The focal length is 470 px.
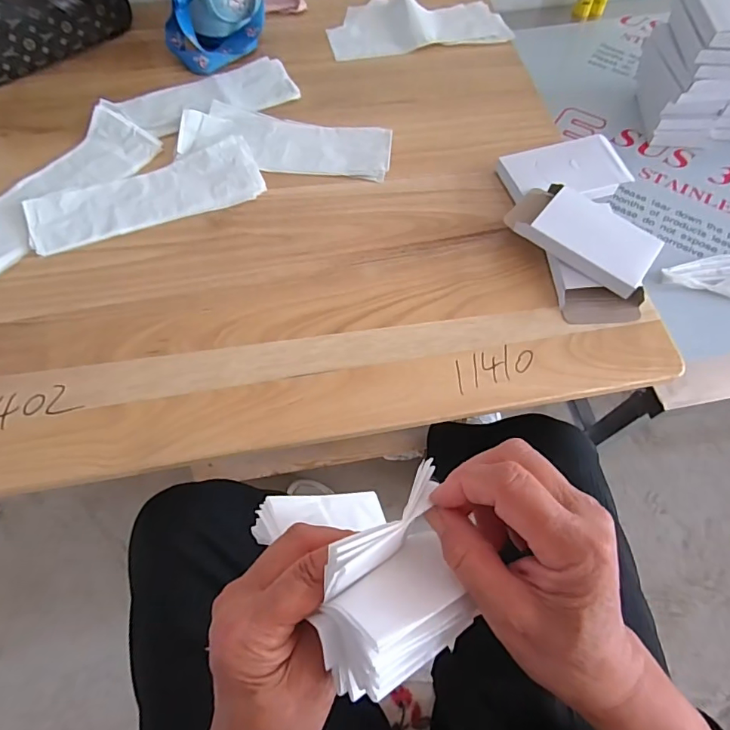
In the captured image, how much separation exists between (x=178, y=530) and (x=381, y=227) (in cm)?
38.2

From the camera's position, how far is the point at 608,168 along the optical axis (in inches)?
22.46

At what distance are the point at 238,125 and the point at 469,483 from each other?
59.0 cm

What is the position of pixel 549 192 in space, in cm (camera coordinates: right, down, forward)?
(21.2, -19.8, 53.3)

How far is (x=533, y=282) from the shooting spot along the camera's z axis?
0.52m

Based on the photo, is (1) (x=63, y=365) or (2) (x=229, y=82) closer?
(1) (x=63, y=365)

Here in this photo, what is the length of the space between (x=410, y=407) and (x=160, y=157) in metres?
0.45

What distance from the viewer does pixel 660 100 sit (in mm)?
650

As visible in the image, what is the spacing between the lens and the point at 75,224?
0.55 metres

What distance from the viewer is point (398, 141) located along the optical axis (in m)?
0.62

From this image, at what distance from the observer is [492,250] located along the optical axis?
0.54m

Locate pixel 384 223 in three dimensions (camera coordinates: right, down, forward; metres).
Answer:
(0.024, -0.167, 0.555)

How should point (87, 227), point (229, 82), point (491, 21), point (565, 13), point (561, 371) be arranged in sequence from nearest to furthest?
1. point (561, 371)
2. point (87, 227)
3. point (229, 82)
4. point (491, 21)
5. point (565, 13)

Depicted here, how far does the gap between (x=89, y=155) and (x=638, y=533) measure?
3.547 feet

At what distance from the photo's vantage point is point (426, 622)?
20.3 centimetres

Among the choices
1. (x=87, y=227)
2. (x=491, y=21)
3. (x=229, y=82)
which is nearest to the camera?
(x=87, y=227)

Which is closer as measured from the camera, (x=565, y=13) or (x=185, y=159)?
(x=185, y=159)

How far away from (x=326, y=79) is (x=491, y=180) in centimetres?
28.7

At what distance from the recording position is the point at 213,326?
0.49m

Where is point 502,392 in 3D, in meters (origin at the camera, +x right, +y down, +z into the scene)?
(0.136, 0.027, 0.457)

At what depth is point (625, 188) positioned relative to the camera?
65.2cm

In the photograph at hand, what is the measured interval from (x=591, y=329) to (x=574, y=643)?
1.216 feet

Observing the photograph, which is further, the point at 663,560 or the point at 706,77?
the point at 663,560
